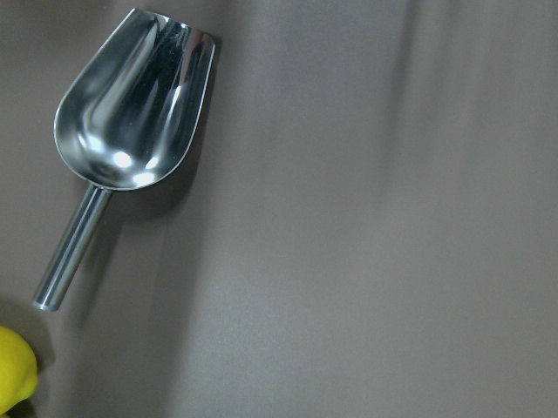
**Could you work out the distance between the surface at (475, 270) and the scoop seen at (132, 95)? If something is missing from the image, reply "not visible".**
0.312 m.

